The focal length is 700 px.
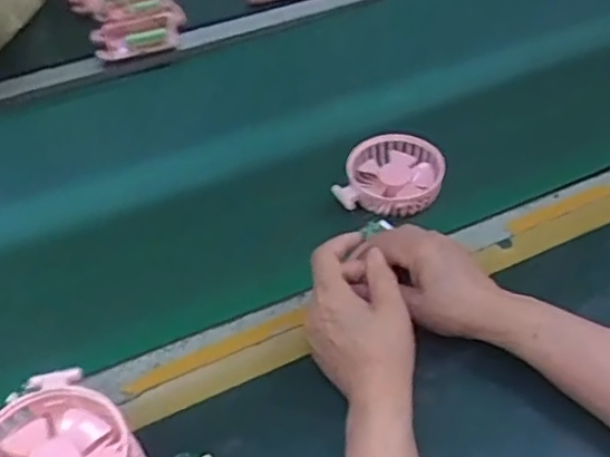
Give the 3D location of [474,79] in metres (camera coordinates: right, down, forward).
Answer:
(0.186, -0.164, 0.762)

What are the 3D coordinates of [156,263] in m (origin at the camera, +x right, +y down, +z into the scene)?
(-0.138, 0.033, 0.654)

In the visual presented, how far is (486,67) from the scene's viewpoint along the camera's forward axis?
0.77 meters

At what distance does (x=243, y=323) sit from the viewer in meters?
0.57

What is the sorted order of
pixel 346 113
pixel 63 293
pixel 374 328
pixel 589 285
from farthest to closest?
pixel 346 113 > pixel 63 293 > pixel 589 285 > pixel 374 328

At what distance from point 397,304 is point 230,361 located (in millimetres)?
144

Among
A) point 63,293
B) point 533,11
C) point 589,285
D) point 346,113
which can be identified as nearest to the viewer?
point 589,285

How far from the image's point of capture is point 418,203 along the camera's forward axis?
0.63 m

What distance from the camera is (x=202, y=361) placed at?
550 mm

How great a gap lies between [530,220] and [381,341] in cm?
21.9

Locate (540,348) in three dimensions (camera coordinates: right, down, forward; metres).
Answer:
(0.171, 0.087, 0.495)

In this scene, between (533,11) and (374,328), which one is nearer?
(374,328)

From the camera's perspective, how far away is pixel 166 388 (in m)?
0.54

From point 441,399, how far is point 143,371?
0.23 metres

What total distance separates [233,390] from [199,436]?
45 mm

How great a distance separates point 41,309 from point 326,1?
513 mm

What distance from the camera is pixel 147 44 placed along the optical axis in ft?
2.82

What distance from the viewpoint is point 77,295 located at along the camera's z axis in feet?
2.12

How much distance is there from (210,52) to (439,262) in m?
0.49

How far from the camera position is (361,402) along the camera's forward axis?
1.555ft

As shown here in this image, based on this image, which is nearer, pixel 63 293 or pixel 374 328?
pixel 374 328

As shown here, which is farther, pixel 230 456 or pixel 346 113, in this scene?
pixel 346 113

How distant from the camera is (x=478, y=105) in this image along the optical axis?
0.76 meters
